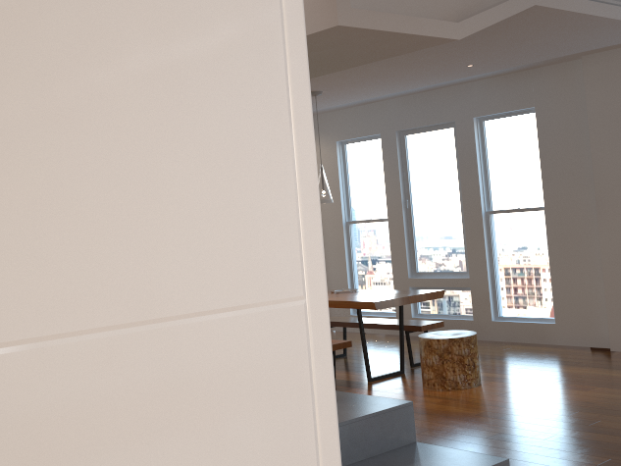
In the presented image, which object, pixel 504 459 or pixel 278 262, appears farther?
pixel 504 459

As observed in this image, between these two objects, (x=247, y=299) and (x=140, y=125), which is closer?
(x=140, y=125)

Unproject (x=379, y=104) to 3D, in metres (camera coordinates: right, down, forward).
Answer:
(0.80, -1.50, 10.11)

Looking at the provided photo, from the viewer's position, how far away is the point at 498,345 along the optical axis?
29.1 feet

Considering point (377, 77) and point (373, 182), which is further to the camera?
point (373, 182)

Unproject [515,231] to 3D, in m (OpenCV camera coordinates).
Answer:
(2.08, -0.03, 8.98)

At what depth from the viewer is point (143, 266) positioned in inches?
29.7

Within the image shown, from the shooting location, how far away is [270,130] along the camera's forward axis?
86 cm

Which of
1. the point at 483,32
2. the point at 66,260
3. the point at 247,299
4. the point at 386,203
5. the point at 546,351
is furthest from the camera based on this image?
the point at 386,203

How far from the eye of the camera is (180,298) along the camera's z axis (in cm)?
78

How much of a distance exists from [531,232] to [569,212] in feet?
1.72

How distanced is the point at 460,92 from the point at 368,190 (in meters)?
1.83

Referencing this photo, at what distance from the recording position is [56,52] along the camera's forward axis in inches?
27.7

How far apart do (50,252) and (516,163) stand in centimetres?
861

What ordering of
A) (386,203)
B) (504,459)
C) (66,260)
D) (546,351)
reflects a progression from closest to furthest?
(66,260) < (504,459) < (546,351) < (386,203)

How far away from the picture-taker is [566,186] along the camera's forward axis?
8430 mm

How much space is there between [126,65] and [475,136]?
8.66m

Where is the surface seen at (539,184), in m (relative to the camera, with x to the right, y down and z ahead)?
(2.28, -0.48, 8.78)

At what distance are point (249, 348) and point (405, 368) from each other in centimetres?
729

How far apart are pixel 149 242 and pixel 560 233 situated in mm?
8168

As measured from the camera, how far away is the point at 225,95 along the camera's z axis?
821 millimetres

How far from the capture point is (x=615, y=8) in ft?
18.3

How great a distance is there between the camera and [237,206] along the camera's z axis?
2.71 feet
